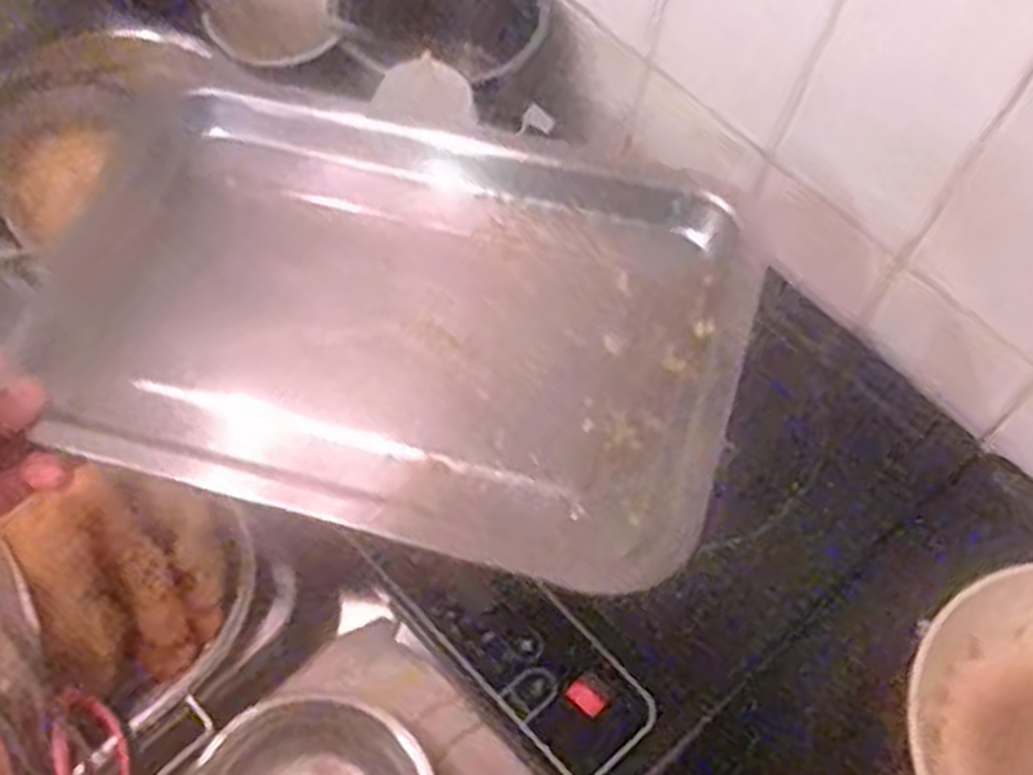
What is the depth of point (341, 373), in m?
0.489
